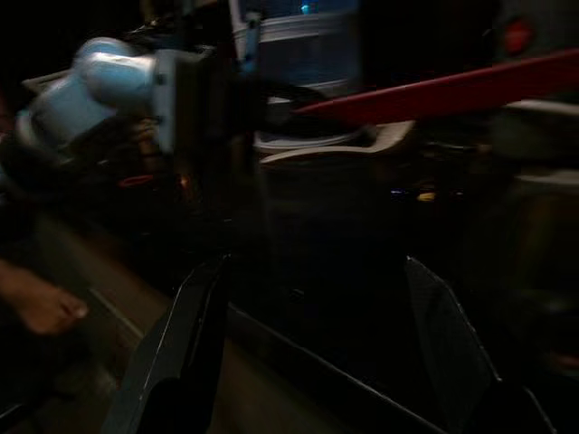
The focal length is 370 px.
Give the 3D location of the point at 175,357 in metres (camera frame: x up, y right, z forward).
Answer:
(-0.027, -0.021, 0.069)

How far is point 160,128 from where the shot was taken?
225mm

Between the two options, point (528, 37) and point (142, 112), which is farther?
point (528, 37)

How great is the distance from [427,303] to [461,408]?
0.026 meters

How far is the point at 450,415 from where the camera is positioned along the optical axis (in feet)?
0.251

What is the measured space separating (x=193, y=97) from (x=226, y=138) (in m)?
0.036

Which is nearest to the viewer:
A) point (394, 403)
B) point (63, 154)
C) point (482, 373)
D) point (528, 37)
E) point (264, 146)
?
point (482, 373)

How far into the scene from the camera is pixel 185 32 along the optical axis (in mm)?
236

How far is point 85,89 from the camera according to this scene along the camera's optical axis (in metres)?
0.250

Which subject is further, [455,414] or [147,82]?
[147,82]

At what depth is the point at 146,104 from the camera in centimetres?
23.6

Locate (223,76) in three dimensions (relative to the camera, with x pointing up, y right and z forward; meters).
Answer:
(0.086, -0.041, 0.232)

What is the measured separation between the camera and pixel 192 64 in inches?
8.47

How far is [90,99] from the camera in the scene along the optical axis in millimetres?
254

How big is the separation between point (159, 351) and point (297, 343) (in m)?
0.169

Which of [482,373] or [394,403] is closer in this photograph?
[482,373]

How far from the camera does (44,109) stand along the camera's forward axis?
26.7 centimetres

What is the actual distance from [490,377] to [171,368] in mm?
58

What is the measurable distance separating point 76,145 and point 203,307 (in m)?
0.257

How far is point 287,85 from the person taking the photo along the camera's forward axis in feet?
0.868

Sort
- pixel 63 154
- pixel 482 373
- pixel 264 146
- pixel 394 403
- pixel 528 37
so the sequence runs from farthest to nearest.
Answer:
pixel 264 146
pixel 528 37
pixel 63 154
pixel 394 403
pixel 482 373

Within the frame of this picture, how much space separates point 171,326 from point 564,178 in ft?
1.813

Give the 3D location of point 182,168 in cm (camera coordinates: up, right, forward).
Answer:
(2.9, -7.1, 24.4)
